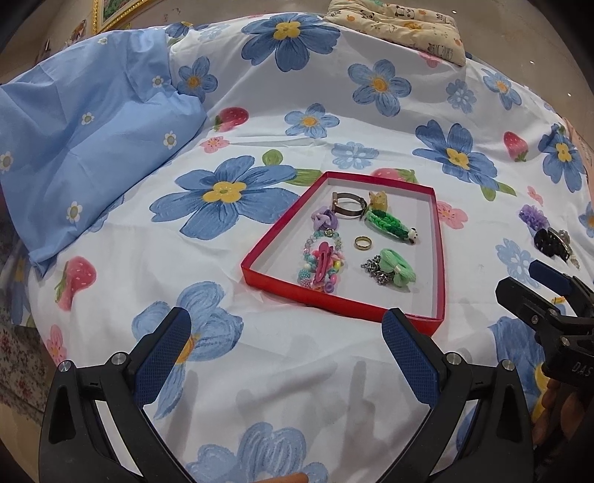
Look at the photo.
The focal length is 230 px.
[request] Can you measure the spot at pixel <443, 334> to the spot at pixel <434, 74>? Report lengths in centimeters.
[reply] 67.1 cm
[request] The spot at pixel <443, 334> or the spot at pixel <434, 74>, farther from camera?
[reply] the spot at pixel <434, 74>
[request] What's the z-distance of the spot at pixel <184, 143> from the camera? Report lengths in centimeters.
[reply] 56.0 cm
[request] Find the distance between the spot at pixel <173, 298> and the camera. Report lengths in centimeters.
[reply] 20.9 cm
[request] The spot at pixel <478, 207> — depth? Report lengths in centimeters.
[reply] 32.4 cm
